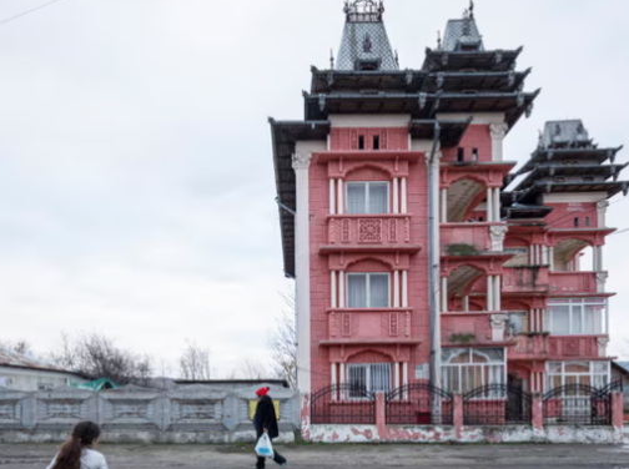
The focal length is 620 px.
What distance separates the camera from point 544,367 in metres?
25.9

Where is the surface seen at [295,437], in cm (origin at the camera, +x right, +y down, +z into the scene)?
(-55, 581, 1754)

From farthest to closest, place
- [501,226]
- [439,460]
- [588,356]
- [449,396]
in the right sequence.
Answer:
1. [588,356]
2. [501,226]
3. [449,396]
4. [439,460]

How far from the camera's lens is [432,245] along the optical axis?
2063 centimetres

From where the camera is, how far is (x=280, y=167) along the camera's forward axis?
2382cm

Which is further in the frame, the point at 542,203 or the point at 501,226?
the point at 542,203

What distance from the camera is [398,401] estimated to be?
1945 cm

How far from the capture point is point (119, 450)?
16372mm

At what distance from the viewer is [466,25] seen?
88.0 feet

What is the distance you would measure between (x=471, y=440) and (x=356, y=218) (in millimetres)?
7791

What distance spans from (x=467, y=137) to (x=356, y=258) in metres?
6.68

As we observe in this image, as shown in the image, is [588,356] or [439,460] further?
[588,356]

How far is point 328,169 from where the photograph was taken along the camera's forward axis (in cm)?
2093

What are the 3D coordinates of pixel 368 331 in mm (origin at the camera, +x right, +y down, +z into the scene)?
(1777, 3155, 19951)

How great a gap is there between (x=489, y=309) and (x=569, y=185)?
31.2ft

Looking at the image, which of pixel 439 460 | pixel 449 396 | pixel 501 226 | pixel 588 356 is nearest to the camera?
pixel 439 460

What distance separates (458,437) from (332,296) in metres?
6.00

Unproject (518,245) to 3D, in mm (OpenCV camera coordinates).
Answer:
(9388, 485, 27932)

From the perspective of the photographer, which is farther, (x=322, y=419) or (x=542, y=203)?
(x=542, y=203)

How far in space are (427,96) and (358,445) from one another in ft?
37.7

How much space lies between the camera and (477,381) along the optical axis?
2072 cm

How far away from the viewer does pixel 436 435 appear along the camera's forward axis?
1730 cm

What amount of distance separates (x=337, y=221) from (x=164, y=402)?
7.79m
